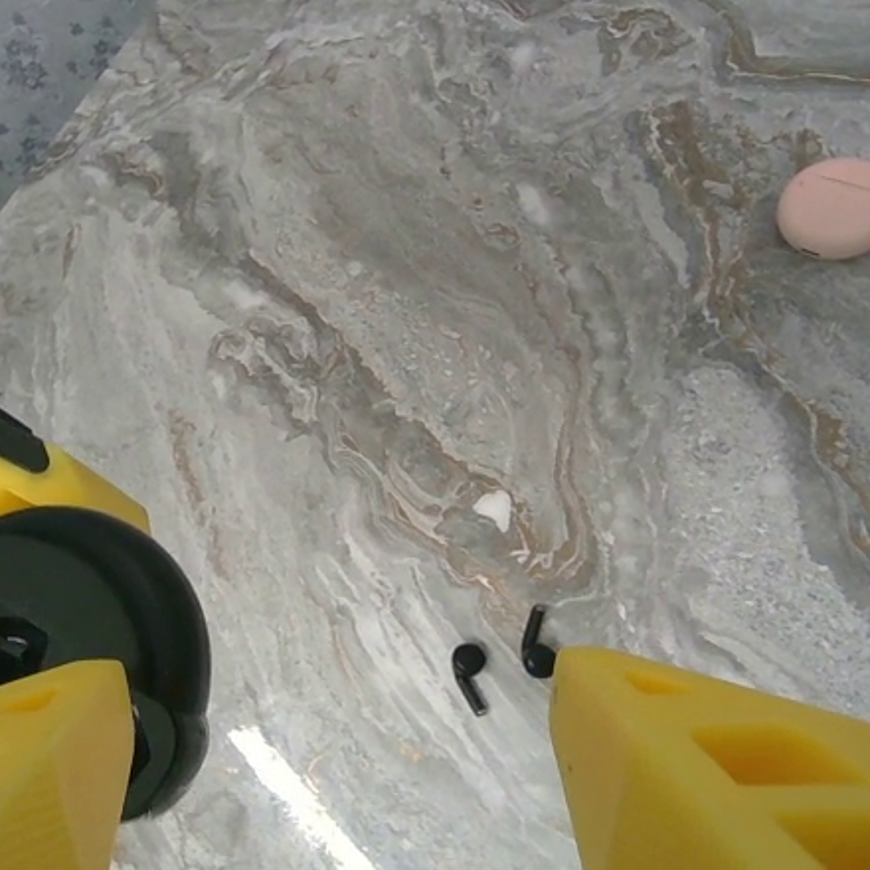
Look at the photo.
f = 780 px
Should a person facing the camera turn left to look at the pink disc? yes
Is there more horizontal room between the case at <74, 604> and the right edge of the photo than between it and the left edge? yes
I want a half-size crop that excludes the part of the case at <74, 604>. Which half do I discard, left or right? left
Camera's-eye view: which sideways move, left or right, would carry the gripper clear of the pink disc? left
